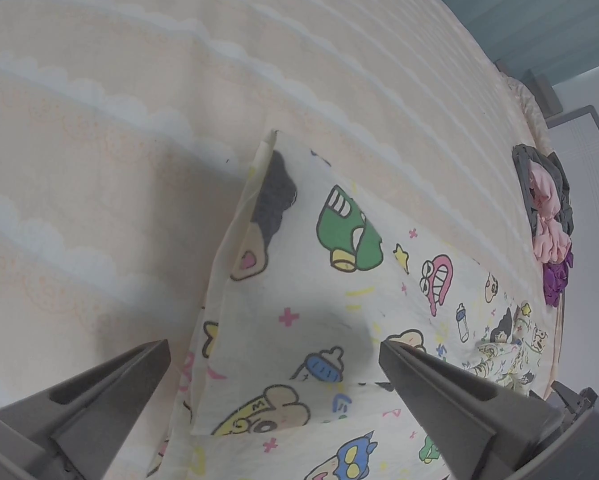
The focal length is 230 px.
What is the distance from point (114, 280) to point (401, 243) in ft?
0.584

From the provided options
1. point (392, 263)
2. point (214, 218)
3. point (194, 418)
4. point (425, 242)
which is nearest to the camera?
point (194, 418)

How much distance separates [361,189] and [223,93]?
10.7cm

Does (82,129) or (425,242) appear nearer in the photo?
(82,129)

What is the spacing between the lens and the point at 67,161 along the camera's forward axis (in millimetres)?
73

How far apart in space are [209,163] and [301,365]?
0.105 metres

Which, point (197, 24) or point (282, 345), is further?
point (197, 24)

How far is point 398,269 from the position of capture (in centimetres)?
14.1

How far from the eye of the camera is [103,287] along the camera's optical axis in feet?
0.255

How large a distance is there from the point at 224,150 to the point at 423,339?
16.5 centimetres

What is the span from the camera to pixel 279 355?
8.9 centimetres

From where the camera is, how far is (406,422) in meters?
0.143

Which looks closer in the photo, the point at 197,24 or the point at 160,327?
the point at 160,327

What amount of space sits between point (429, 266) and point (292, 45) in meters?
0.208

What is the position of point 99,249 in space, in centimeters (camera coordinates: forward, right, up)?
(7.9, -8.6, -0.5)

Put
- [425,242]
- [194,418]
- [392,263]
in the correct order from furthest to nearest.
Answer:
[425,242] > [392,263] > [194,418]

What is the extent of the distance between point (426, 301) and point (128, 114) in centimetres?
23.1

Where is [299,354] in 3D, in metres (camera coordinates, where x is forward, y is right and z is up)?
(0.093, 0.001, -0.049)

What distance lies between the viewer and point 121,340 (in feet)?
0.256

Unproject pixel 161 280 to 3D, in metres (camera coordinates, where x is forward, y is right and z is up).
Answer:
(0.090, -0.061, -0.018)

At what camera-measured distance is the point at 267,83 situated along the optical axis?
133 millimetres

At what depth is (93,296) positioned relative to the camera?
0.075m

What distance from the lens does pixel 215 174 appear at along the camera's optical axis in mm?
109
